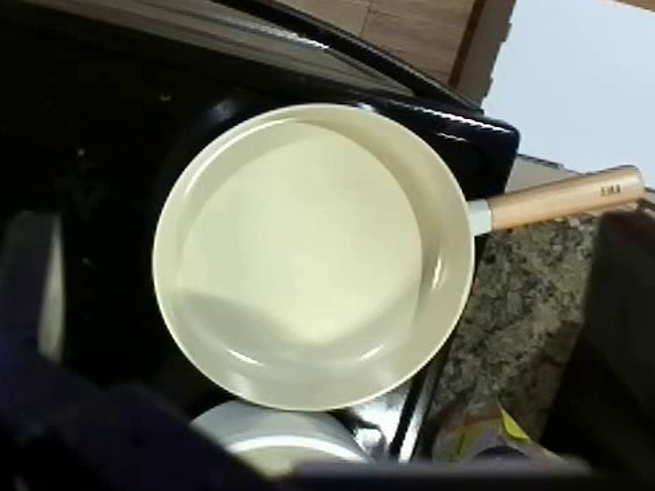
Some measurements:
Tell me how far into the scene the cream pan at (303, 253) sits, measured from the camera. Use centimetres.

About 84.3 cm.

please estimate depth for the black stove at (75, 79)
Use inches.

I'd say 29.9 in.

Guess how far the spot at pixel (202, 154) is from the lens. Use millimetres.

It's roughly 748 mm from the lens.

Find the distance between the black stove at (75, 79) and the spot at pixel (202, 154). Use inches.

4.8 in

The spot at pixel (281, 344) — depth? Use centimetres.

Its depth is about 85.8 cm.

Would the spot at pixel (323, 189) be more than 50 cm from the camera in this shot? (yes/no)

yes

